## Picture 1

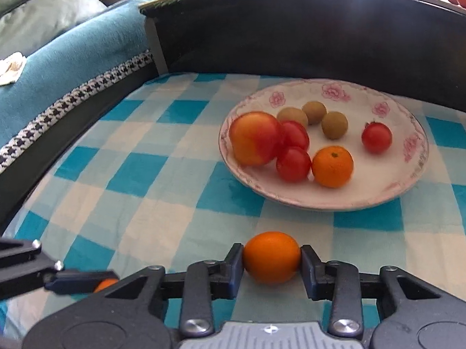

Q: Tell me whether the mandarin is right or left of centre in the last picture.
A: right
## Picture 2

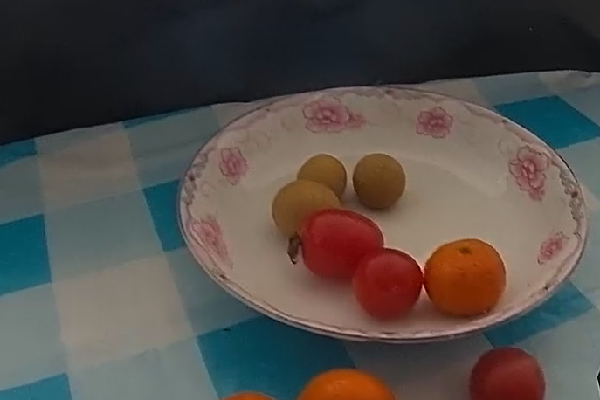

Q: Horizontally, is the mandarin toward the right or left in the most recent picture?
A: right
